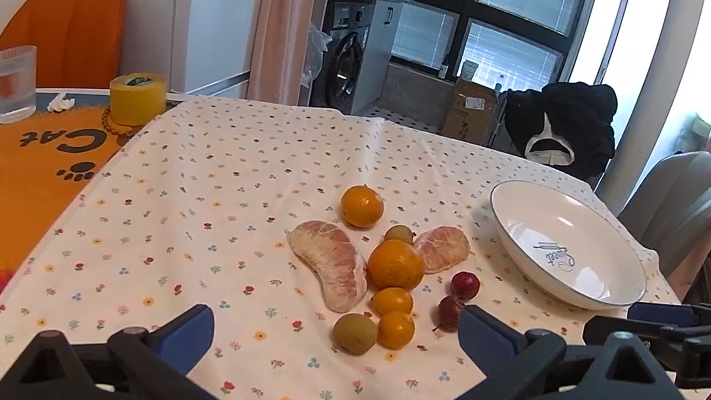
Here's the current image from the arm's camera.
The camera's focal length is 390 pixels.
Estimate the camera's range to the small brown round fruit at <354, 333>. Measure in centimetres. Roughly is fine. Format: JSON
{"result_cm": 23}
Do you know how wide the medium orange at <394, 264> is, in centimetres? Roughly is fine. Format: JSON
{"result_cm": 4}
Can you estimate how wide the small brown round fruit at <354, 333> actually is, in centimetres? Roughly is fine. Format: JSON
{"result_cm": 3}
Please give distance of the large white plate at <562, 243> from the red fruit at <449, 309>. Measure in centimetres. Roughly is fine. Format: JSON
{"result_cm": 22}
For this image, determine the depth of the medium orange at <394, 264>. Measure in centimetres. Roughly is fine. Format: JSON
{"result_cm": 28}
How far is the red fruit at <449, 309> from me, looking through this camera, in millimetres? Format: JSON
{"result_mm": 268}
